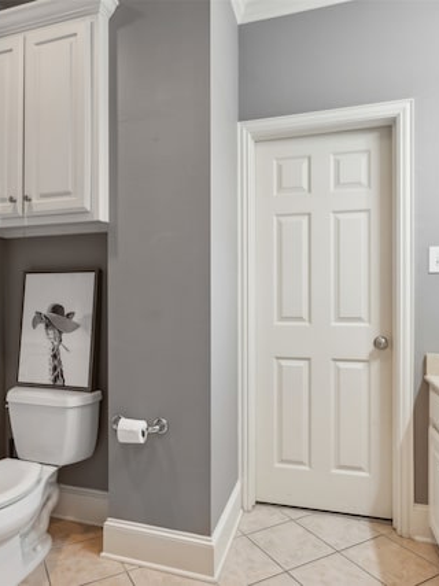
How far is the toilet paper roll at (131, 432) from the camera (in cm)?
165.4
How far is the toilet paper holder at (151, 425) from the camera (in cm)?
168.7
